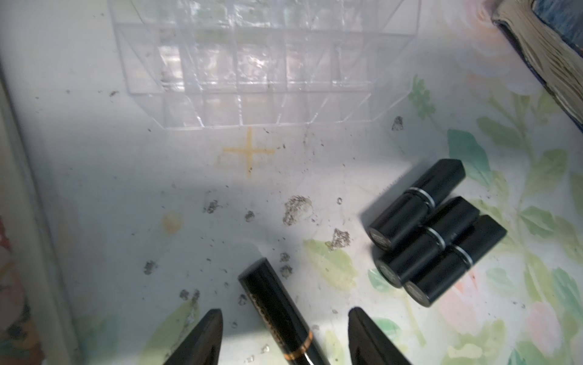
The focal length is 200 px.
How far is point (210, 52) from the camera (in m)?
0.13
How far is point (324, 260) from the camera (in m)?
0.13
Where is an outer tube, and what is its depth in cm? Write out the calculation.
Position in the image: (262, 284)
Edges: (267, 328), (297, 310)
Size in the image = √((297 - 267)² + (328 - 310)²) = 35 px
Actual size ≈ 1.8 cm
Distance = focal length × actual size / size in the image = 200 × 1.8 / 35 = 10.3 cm
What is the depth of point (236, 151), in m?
0.13
